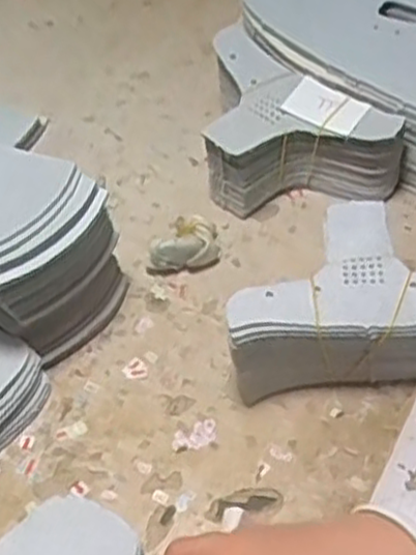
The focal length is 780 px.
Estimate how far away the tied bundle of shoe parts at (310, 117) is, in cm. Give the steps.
Opposite edges: (203, 131), (403, 129)
Actual span ≈ 11.8 cm
Span in pixels = √((403 - 203)² + (131 - 129)²) = 200 px
Depth = focal length × actual span / span in pixels = 780 × 11.8 / 200 = 46.0 cm
